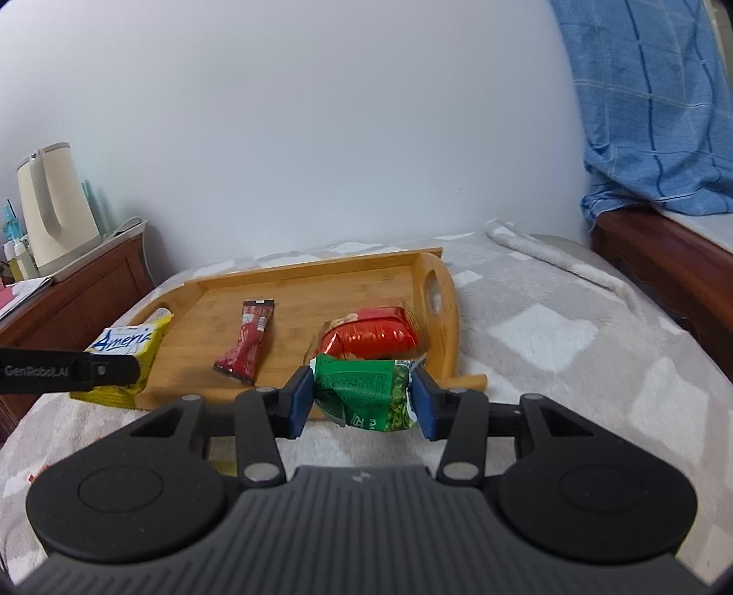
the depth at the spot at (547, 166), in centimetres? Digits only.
55
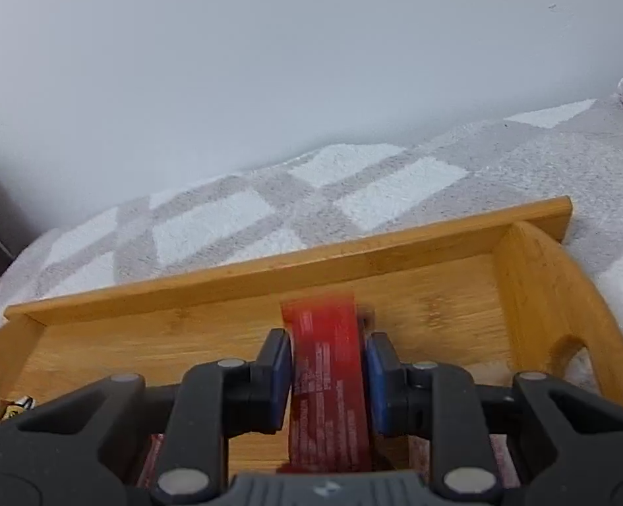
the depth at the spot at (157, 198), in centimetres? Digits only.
49
